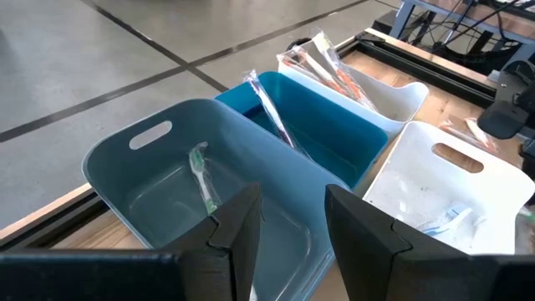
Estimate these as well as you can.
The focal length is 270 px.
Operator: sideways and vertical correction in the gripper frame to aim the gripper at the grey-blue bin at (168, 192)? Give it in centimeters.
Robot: 11.7 cm to the left, then 8.2 cm down
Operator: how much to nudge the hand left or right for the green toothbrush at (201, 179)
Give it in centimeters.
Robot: 8.4 cm to the left
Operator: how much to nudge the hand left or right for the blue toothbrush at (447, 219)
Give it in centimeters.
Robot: 20.1 cm to the right
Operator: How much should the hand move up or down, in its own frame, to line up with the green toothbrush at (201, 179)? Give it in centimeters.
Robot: 7.3 cm down
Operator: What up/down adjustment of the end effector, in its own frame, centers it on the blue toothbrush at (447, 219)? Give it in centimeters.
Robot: 12.8 cm down
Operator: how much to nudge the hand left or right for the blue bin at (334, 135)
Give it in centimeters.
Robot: 7.8 cm to the right
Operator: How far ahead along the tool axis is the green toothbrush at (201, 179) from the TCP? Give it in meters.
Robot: ~0.171 m
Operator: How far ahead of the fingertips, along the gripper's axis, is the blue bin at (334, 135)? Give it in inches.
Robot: ~10.1 in
